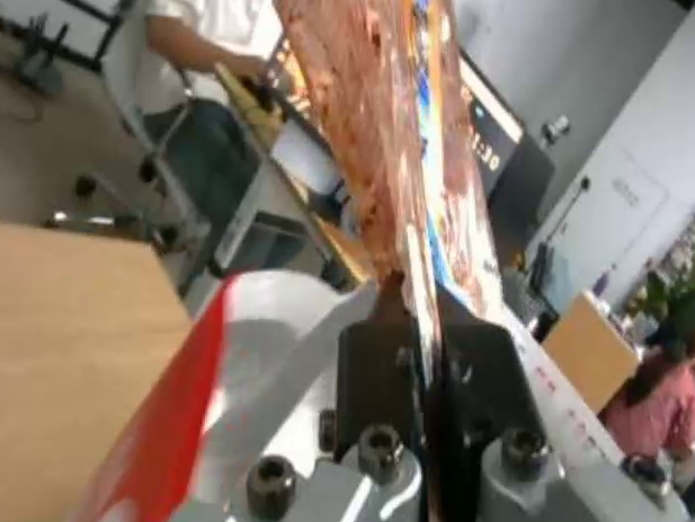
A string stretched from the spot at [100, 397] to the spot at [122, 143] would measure 8.2 ft.
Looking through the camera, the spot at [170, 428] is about 0.6 ft away.
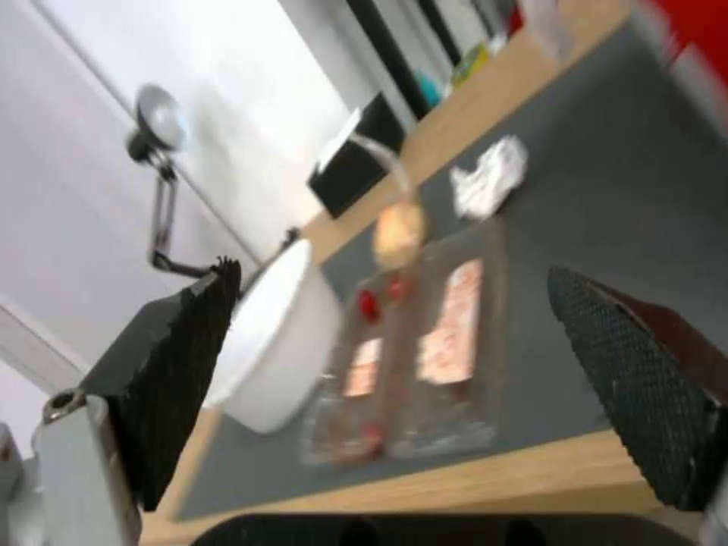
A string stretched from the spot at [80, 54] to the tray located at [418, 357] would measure 3.9 ft.
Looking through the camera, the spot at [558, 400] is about 0.8 ft away.
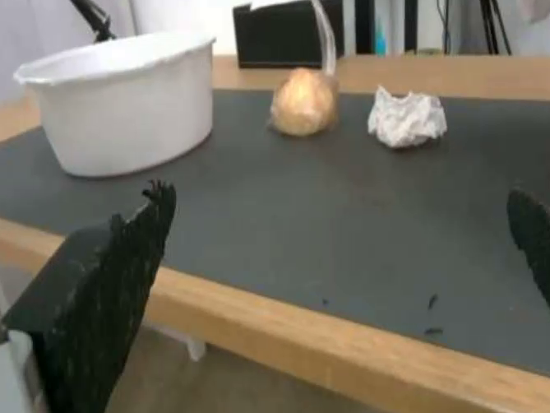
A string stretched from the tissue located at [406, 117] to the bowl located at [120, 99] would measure 1.0 ft.
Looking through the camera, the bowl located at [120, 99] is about 1.4 ft away.
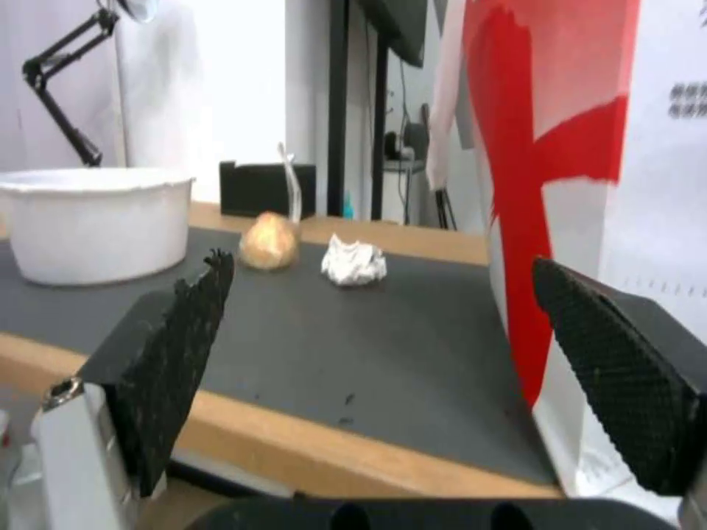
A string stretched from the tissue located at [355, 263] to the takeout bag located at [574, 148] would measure 1.0 ft.
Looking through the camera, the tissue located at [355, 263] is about 1.5 ft away.
